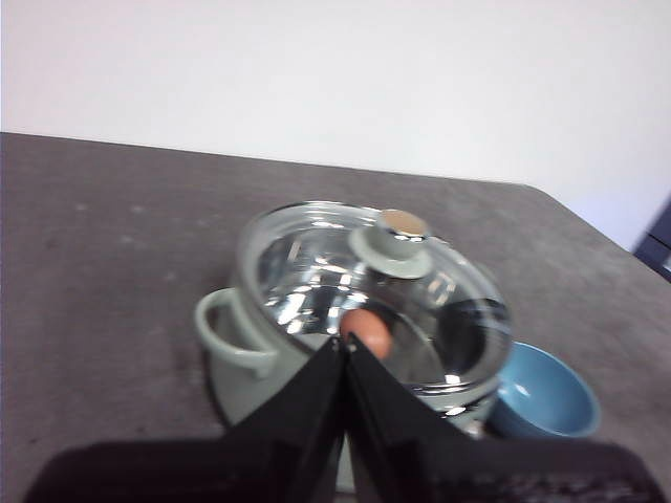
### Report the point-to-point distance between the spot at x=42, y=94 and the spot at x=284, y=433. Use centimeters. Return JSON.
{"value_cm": 79}

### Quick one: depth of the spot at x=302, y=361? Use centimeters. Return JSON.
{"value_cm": 31}

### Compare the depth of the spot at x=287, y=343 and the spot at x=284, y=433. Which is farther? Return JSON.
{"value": "spot at x=287, y=343"}

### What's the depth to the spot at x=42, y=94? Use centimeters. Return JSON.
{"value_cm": 69}

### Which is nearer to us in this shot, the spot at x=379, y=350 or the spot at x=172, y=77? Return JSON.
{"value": "spot at x=379, y=350"}

